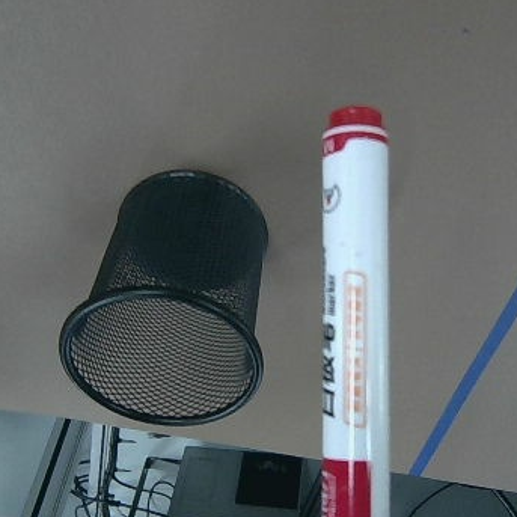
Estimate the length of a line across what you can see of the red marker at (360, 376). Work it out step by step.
Actual size ≈ 1.3 cm
Opposite edges: (323, 376), (388, 376)
Size in pixels = 388 - 323 = 65 px
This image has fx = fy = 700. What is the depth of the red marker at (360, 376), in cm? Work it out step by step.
Depth = focal length * actual size / size in pixels = 700 * 1.3 / 65 = 14.0 cm
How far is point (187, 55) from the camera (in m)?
0.324
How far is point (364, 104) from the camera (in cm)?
33.8
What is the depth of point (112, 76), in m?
0.332
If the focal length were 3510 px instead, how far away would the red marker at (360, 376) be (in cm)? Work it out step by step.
Depth = focal length * actual size / size in pixels = 3510 * 1.3 / 65 = 70.2 cm
